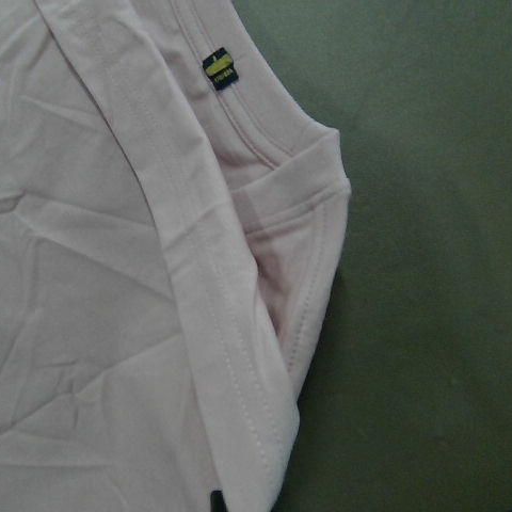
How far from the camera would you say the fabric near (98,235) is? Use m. 0.23 metres
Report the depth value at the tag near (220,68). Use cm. 22 centimetres
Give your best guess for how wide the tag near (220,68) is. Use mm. 13 millimetres
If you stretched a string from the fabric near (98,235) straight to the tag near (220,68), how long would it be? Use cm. 9 centimetres
